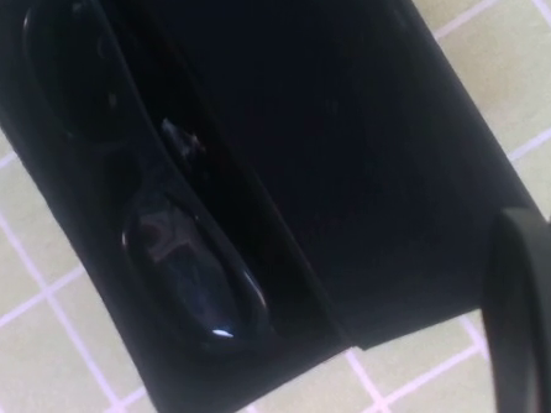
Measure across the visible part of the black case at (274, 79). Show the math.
Real size ≈ 12.6 cm
Edges: (52, 208), (409, 2)
Apparent size = √((409 - 52)² + (208 - 2)²) = 412 px
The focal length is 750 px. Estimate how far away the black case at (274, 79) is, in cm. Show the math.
Depth = focal length · real size / apparent size = 750 · 12.6 / 412 = 22.9 cm
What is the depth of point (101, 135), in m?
0.236
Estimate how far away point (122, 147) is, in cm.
23.5
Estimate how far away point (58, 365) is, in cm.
26.8
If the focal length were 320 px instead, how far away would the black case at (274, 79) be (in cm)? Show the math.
Depth = focal length · real size / apparent size = 320 · 12.6 / 412 = 9.8 cm
